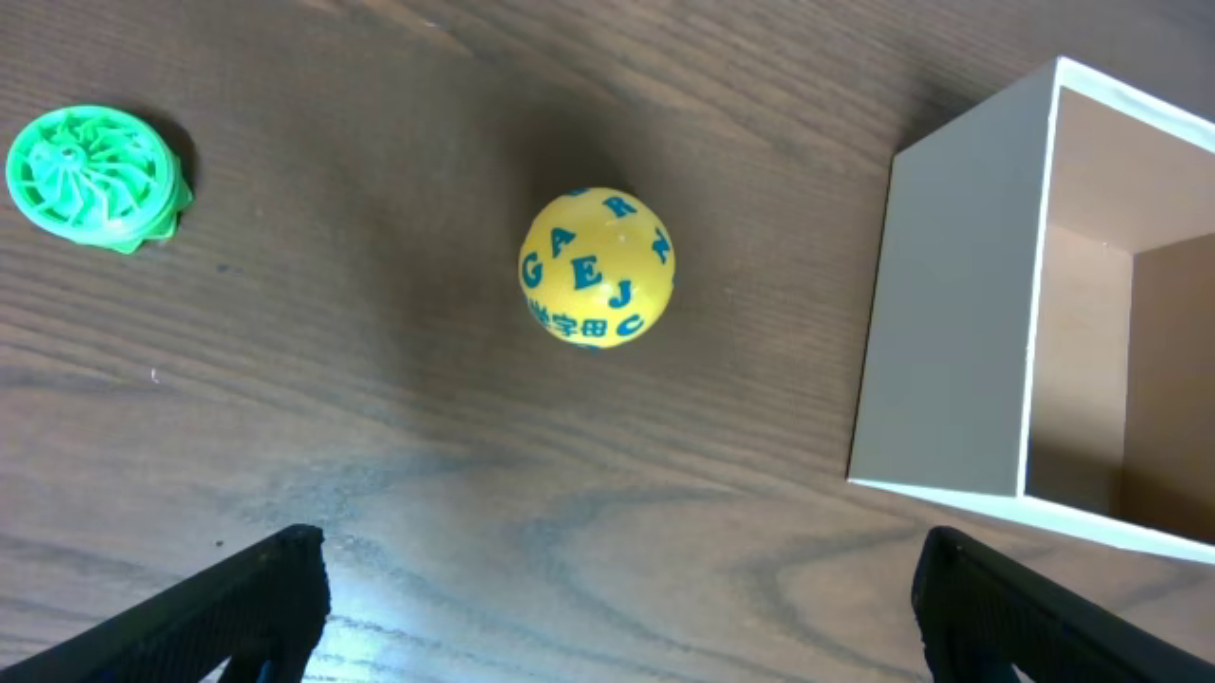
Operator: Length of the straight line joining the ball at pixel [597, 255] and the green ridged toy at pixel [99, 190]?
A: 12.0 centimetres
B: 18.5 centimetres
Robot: B: 18.5 centimetres
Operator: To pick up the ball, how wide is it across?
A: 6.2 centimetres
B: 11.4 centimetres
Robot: A: 6.2 centimetres
